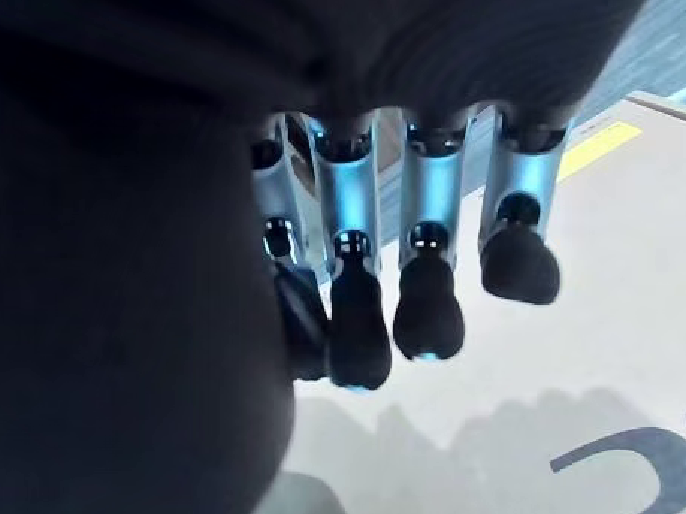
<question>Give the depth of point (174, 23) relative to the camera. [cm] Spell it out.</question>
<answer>five centimetres</answer>
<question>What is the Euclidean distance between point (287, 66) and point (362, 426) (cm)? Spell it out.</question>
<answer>twenty-nine centimetres</answer>
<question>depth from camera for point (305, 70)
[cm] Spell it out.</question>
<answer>seven centimetres</answer>
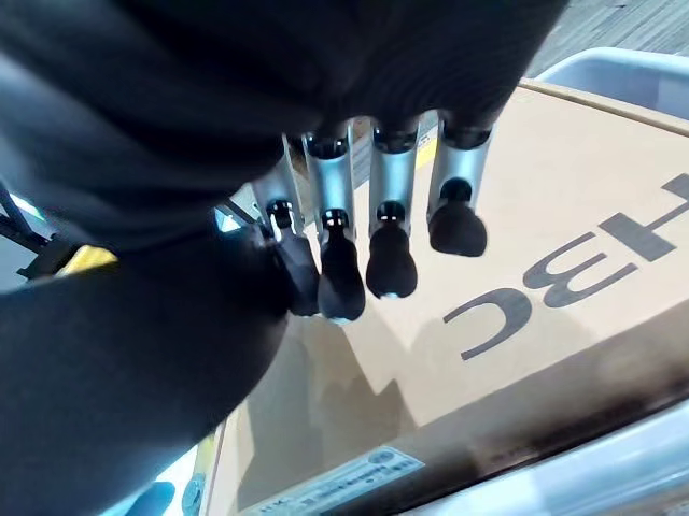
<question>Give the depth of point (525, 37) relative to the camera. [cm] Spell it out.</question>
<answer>seven centimetres</answer>
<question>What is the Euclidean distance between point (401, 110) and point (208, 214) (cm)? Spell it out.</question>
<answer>five centimetres</answer>
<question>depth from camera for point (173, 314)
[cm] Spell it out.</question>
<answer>nine centimetres</answer>
